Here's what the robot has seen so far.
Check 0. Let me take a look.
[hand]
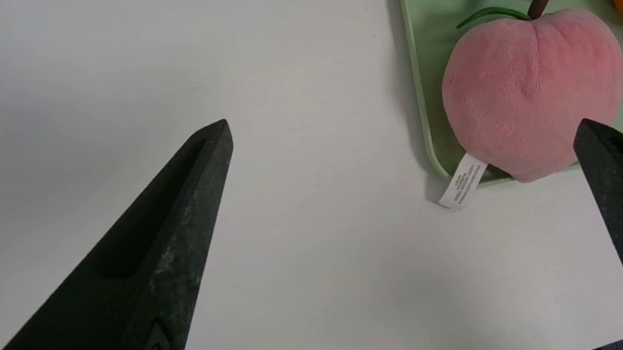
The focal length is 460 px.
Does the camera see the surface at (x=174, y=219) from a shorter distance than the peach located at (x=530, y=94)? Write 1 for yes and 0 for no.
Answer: 1
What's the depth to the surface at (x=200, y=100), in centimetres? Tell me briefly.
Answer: Looks like 30.3 centimeters.
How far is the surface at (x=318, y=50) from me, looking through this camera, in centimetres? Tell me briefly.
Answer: Estimated at 31.5 centimeters.
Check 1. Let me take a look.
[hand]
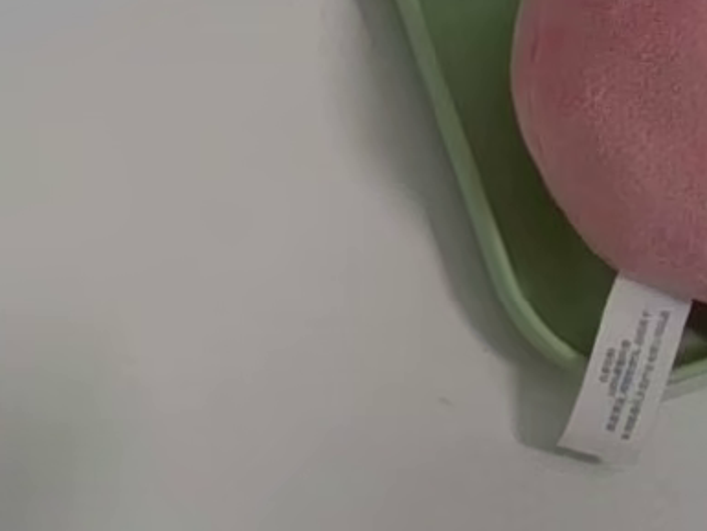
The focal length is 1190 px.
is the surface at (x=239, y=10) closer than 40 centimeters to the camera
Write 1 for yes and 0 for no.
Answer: 1
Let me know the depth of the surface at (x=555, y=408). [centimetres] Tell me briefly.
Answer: It's about 28.1 centimeters away.
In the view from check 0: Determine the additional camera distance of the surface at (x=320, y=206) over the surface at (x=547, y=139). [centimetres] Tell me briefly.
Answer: Approximately 5.1 centimeters.
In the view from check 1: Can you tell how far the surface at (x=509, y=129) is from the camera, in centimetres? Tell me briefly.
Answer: 29.6 centimeters, roughly.
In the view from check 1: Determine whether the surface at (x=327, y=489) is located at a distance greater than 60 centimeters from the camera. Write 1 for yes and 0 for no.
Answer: 0
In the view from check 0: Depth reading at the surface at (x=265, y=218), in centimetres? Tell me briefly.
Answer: About 30.7 centimeters from the camera.
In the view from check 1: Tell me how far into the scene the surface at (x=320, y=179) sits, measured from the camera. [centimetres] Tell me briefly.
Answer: The camera is 28.5 centimeters from the surface at (x=320, y=179).
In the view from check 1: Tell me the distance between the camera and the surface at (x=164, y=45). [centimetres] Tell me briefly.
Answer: The surface at (x=164, y=45) sits about 28.6 centimeters away.
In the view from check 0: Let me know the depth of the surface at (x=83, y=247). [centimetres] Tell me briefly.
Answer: It's about 29.2 centimeters away.
